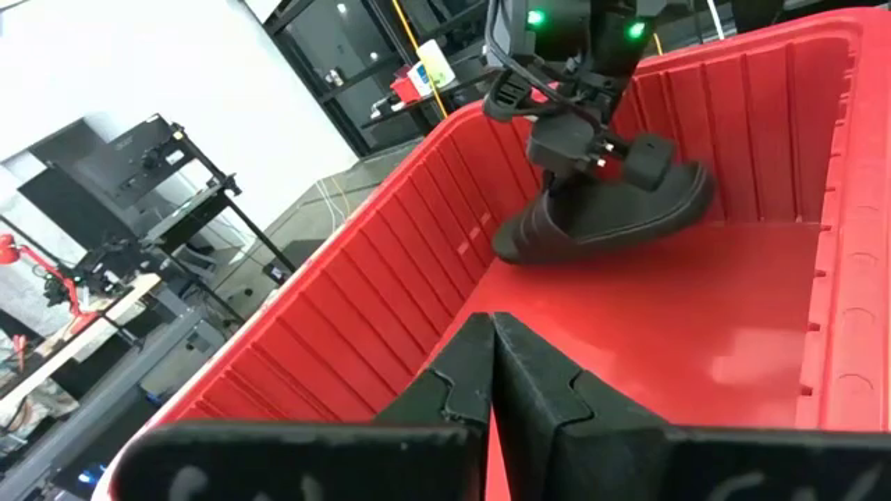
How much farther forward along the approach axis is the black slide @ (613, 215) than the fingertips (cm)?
34.9 cm from the fingertips.

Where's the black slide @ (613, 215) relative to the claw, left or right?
Right, that's it.

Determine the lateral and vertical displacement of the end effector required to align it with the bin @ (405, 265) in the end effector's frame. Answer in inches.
To line the gripper up with the bin @ (405, 265) in its own frame, it should move 2.6 in to the left and 5.6 in down.

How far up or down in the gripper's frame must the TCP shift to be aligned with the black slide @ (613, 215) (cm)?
The gripper's vertical error to the black slide @ (613, 215), expressed in its own frame, is 6.2 cm down.

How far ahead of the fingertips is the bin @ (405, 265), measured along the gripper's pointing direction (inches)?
About 16.3 in.

